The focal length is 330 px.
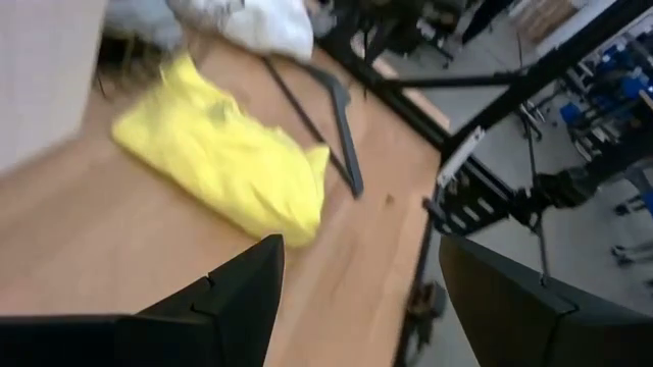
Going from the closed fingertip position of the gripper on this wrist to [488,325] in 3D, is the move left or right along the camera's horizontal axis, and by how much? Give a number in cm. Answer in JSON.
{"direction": "right", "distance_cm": 2.8}

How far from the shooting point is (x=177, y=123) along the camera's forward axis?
1.277ft

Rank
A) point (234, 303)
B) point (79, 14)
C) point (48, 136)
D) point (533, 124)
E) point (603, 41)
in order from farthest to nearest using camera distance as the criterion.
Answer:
point (533, 124), point (603, 41), point (48, 136), point (79, 14), point (234, 303)

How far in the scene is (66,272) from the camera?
11.69 inches

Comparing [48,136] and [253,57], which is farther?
[253,57]

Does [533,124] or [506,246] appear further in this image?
[533,124]

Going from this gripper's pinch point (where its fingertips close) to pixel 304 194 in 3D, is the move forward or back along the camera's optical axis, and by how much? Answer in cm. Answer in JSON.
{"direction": "forward", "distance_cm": 29.2}

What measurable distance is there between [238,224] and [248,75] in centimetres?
29.0

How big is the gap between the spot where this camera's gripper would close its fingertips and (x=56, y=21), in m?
0.265

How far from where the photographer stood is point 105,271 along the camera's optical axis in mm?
313

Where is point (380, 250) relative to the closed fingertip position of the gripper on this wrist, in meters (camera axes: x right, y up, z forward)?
(0.070, -0.081, 0.409)

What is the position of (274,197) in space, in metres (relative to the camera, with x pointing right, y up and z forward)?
(-0.063, -0.012, 0.386)

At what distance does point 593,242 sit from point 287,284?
4.335 metres

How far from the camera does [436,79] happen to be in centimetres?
70.9

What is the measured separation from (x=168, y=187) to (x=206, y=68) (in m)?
0.232

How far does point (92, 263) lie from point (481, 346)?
350mm

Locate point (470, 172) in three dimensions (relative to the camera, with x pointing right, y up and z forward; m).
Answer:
(0.345, 0.034, 0.803)

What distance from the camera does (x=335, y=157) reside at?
0.573 m

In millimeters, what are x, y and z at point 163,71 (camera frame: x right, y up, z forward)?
(-217, 151, 429)

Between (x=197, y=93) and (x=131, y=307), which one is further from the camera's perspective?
(x=197, y=93)

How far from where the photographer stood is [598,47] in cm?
56.9

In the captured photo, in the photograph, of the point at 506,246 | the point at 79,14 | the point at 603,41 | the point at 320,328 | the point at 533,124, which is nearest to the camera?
the point at 79,14

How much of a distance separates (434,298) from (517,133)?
435.4 centimetres

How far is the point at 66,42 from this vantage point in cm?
24.7

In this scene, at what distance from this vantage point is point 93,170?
13.95 inches

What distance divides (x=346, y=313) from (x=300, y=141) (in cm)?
28.0

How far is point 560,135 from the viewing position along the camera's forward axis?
5.102 meters
